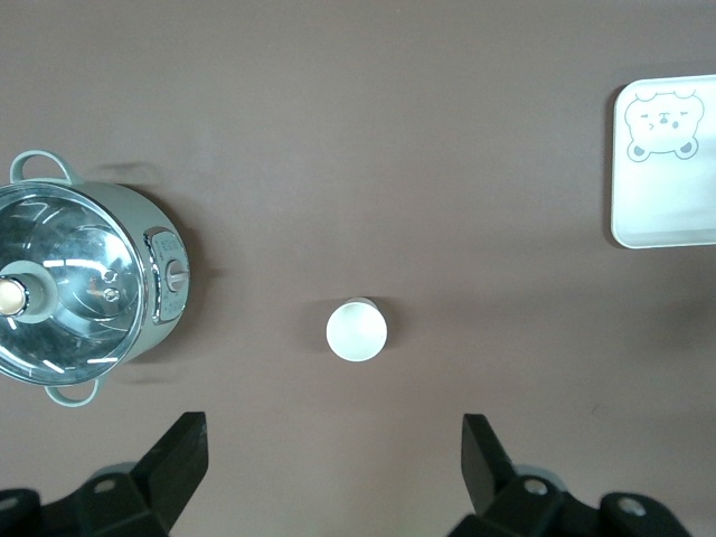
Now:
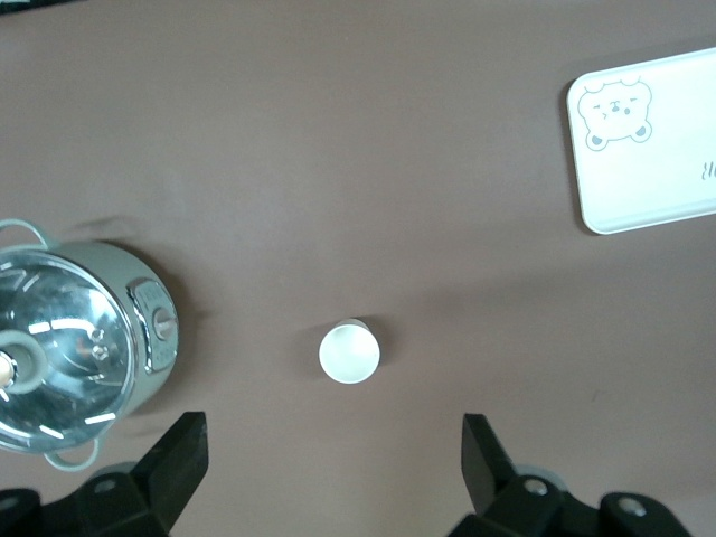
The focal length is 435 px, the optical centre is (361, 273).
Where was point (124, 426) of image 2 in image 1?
[125, 372]
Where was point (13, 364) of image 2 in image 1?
[26, 293]
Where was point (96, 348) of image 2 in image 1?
[108, 290]
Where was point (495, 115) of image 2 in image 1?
[538, 111]
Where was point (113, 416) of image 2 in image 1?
[115, 360]
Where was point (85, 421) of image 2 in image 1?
[88, 360]
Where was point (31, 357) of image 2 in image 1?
[44, 290]
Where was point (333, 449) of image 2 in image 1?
[326, 423]
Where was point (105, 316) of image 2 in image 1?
[119, 260]
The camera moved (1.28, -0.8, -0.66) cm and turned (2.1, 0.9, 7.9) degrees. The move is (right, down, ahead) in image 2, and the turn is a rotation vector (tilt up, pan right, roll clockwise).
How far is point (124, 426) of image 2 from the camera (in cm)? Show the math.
Same point in image 1: (125, 372)
Lens distortion: small
Without the rotation = (125, 372) rotated by (-2.1, -0.9, -7.9) degrees = (131, 423)
Shift in x = 131 - 124 = 7 px, too small to triangulate
Depth ≈ 65.1 cm
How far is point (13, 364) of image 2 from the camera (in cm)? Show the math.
Same point in image 1: (26, 293)
Lens distortion: small
Without the rotation = (26, 293) rotated by (-2.1, -0.9, -7.9) degrees = (21, 356)
Shift in x = 21 - 13 = 8 px, too small to triangulate
Depth ≈ 45.1 cm
